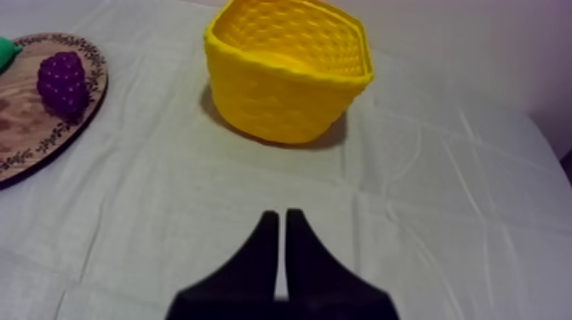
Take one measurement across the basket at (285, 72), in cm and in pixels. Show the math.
Actual span ≈ 17.3 cm
Edge pixels: (208, 72), (373, 72)
Apparent span = 373 − 208 = 165 px
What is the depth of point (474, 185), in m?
0.430
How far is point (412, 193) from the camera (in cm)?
38.3
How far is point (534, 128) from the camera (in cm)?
65.3
